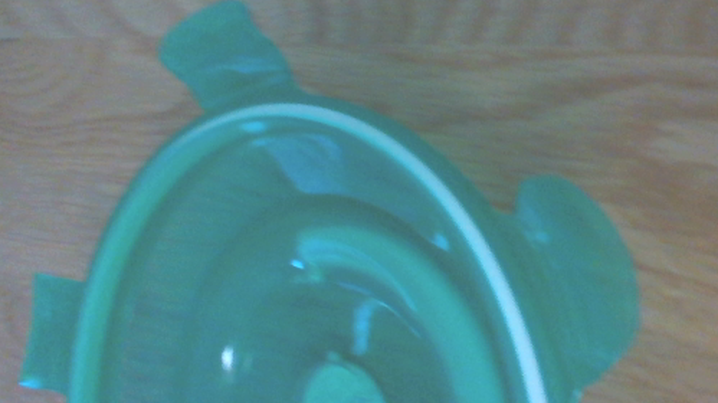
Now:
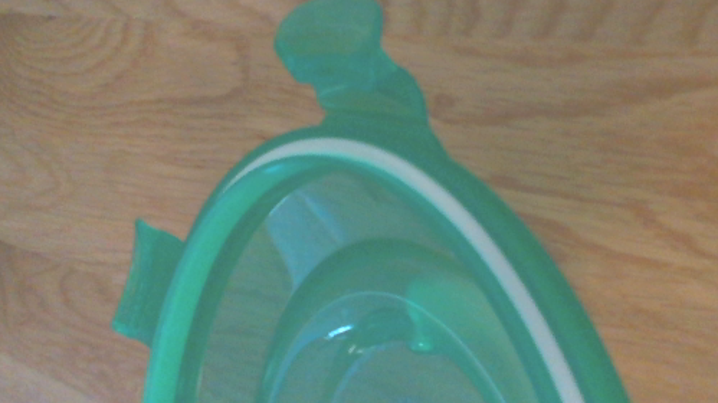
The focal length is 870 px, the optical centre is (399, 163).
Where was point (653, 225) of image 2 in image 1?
[583, 231]
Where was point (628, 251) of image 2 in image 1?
hidden
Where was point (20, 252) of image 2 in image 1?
out of view
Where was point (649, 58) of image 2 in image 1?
[577, 58]
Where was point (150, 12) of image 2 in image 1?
[102, 31]
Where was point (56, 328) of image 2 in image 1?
[1, 358]
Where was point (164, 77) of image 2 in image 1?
[113, 96]
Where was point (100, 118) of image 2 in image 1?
[51, 140]
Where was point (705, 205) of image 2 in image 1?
[634, 208]
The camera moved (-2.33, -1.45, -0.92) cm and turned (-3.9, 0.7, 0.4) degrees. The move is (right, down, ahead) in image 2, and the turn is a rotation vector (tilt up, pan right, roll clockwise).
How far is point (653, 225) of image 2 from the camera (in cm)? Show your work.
In image 1: (583, 231)
Lens distortion: small
Corrected for the turn = (583, 231) rotated by (3.9, -0.7, -0.4) degrees = (572, 170)
Shift in x = 572 - 653 = -81 px
Pixels from centre = 572 - 399 = 173 px
Depth = (focal length * move right - pixels from centre * move ahead) / shift = (870 * (-2.33) - 173 * (-0.92)) / (-81) = (-2027.1 - (-159.16)) / (-81) = -1867.94 / (-81) = 23.1 cm
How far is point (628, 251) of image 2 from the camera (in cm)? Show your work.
In image 1: hidden, so can't triangulate
Estimated depth ≈ 23.6 cm
